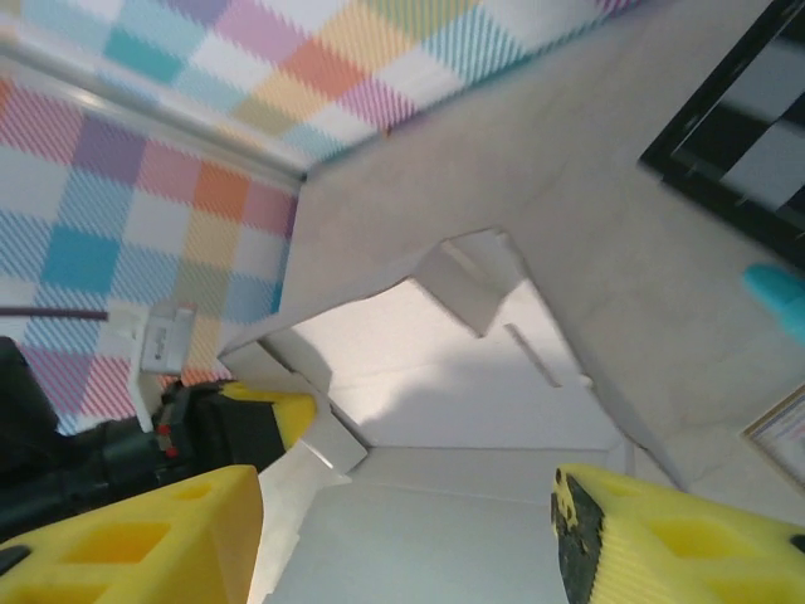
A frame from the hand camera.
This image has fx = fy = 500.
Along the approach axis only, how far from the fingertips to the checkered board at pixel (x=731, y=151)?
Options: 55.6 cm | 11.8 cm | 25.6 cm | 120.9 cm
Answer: 25.6 cm
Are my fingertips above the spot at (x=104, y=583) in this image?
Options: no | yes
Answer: yes
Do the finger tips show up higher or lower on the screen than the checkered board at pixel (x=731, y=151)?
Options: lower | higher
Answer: lower
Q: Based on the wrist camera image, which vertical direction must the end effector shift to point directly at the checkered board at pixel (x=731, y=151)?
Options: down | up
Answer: up
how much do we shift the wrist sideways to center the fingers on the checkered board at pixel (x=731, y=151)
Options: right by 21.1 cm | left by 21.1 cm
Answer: right by 21.1 cm
